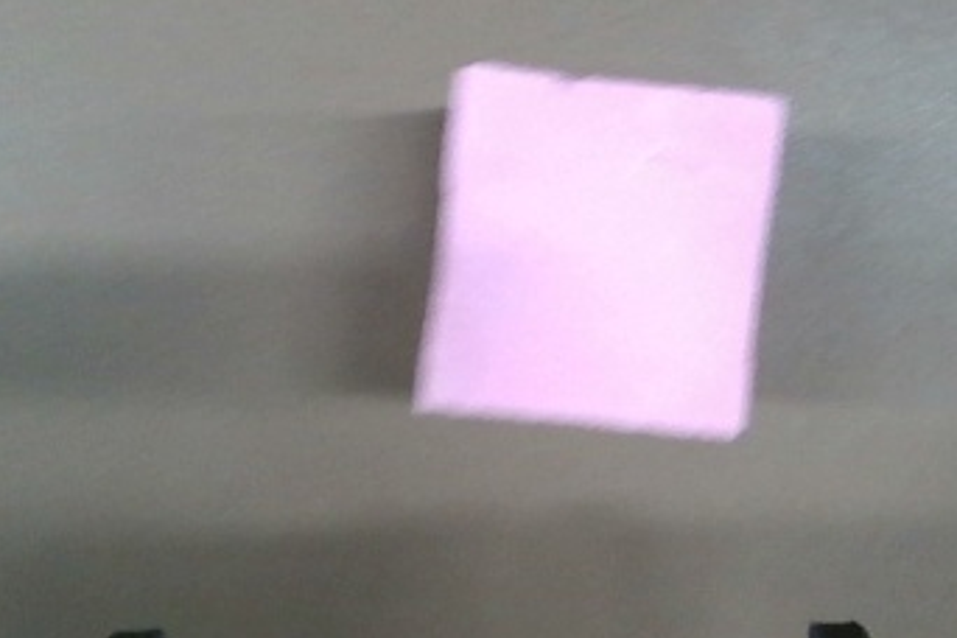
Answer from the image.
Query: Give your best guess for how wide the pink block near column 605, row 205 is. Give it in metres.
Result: 0.059 metres
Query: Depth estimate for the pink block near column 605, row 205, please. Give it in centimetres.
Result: 19.9 centimetres
